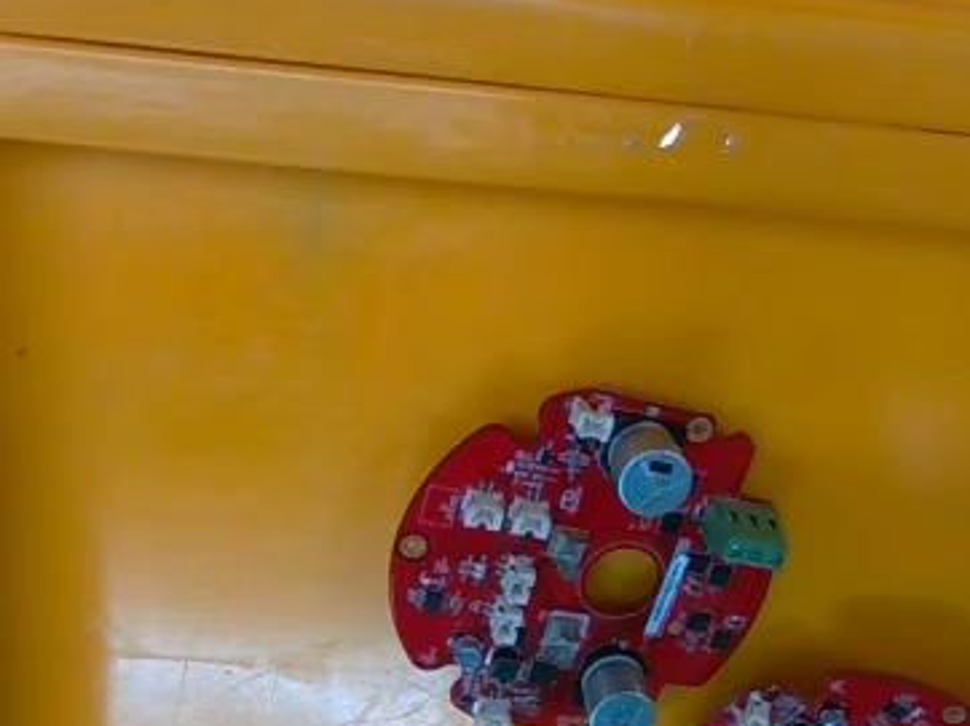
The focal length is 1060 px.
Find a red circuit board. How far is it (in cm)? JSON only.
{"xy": [480, 550], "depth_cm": 24.1}
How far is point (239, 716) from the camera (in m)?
0.266
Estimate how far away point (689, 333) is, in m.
0.236
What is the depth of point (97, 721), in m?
0.265
